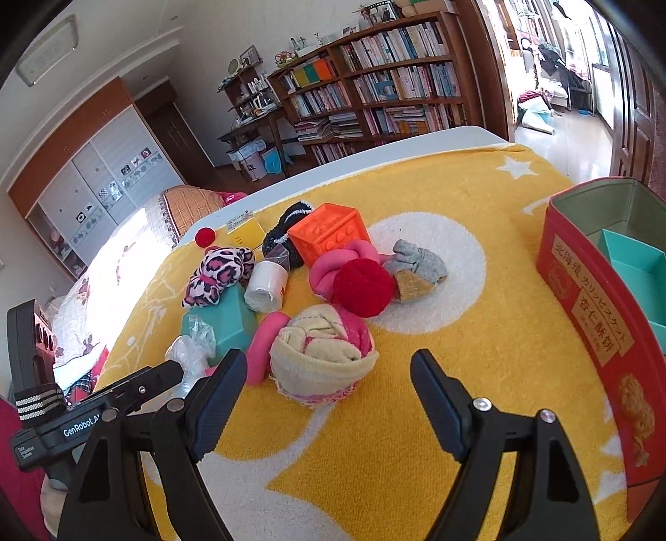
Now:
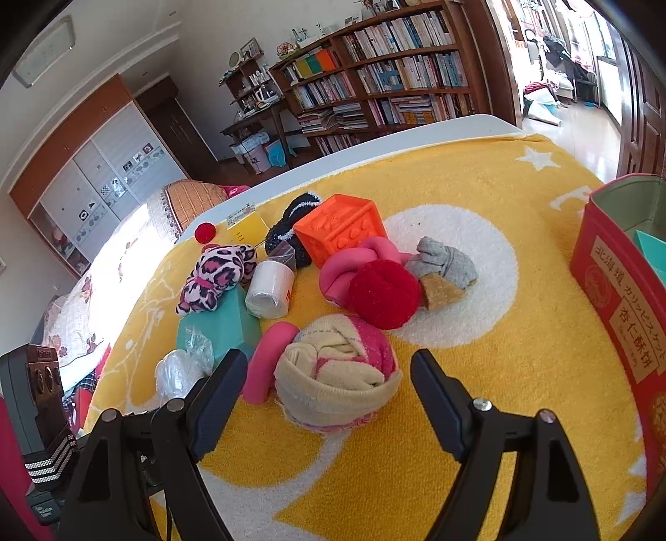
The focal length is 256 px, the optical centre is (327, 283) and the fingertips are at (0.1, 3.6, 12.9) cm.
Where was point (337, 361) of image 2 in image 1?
[321, 339]
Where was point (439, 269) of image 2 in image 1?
[411, 266]
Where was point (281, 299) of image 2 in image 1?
[276, 294]
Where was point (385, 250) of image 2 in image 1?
[365, 251]
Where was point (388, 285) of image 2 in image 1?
[365, 278]
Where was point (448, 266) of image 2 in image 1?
[418, 264]
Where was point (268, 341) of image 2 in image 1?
[264, 328]
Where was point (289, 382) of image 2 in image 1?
[282, 357]
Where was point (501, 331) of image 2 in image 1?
[467, 319]
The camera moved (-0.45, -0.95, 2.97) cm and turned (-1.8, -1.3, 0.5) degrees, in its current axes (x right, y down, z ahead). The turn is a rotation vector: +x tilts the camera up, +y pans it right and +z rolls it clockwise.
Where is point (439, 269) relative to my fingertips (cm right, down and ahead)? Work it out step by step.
In image 1: (411, 266)
Lens distortion: too large to triangulate
Estimated depth ≈ 14.6 cm
Right of the camera ≈ 6.8 cm
Down from the camera ≈ -0.9 cm
From the fingertips = (right, down, depth) - fingertips = (6.8, -0.9, 14.6) - (0.1, 3.6, 12.9) = (6.7, -4.5, 1.7) cm
Between the fingers? no
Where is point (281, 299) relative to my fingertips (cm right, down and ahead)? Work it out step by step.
In image 1: (276, 294)
Lens distortion: small
Corrected for the turn = (276, 294) rotated by (1.8, 1.3, -0.5) degrees = (282, 286)
Parallax in y = 286 - 299 = -13 px
Pixels from centre = 286 - 283 = 3 px
Depth = (focal length * move down - pixels from centre * move ahead) / parallax = (256 * (-0.95) - 3 * 2.97) / (-13) = (-243.2 - 8.91) / (-13) = -252.11 / (-13) = 19.4 cm
Right of the camera = (x - centre x) * depth / focal length = (281 - 327) * 19.4 / 256 = -3.5 cm
Down from the camera = (y - centre y) * depth / focal length = (299 - 283) * 19.4 / 256 = 1.2 cm
From the fingertips = (right, down, depth) - fingertips = (-3.5, 1.2, 19.4) - (0.1, 3.6, 12.9) = (-3.6, -2.4, 6.5) cm
Between the fingers? no
